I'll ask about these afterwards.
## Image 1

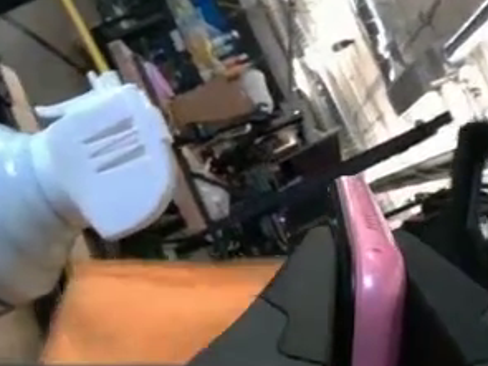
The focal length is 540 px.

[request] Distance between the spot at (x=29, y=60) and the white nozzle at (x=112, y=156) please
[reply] About 3.25 m, straight-line.
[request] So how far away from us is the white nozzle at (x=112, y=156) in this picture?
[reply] 0.18 m.
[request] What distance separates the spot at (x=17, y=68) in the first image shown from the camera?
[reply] About 2.92 m.
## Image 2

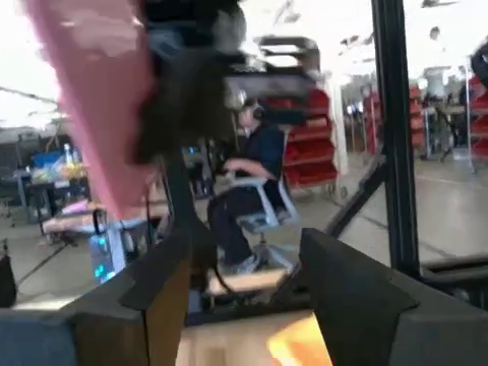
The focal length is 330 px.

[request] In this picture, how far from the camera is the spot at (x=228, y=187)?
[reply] Depth: 2.15 m.
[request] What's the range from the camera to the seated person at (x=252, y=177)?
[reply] 2.10 m.
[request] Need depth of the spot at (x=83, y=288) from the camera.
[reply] The depth is 2.59 m.
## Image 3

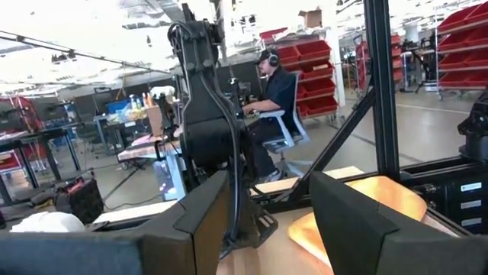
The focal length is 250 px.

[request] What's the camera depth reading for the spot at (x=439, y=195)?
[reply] Maybe 0.55 m.
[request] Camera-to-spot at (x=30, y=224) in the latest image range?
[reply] 0.20 m from the camera.
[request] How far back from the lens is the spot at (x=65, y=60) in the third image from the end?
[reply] About 3.72 m from the camera.
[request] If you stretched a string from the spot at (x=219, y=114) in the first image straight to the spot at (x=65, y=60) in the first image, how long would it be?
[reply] About 1.94 m.
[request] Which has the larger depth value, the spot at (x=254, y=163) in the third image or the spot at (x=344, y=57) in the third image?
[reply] The spot at (x=344, y=57) in the third image is further away.
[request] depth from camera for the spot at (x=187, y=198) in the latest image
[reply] I'd estimate 0.08 m.
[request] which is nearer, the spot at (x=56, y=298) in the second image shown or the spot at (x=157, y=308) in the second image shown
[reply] It's the spot at (x=157, y=308) in the second image shown.
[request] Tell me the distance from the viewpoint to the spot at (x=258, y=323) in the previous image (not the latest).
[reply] 0.54 m or so.
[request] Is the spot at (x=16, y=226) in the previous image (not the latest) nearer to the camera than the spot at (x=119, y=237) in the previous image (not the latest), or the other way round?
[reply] Should be the spot at (x=119, y=237) in the previous image (not the latest).
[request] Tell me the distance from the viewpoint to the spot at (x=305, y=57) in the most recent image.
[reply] About 4.41 m from the camera.
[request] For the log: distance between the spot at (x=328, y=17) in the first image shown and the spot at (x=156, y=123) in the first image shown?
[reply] Somewhere around 5.12 m.
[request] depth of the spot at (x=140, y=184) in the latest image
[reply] Somewhere near 3.30 m.
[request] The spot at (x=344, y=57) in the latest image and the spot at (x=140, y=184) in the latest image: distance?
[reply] Looks like 4.24 m.
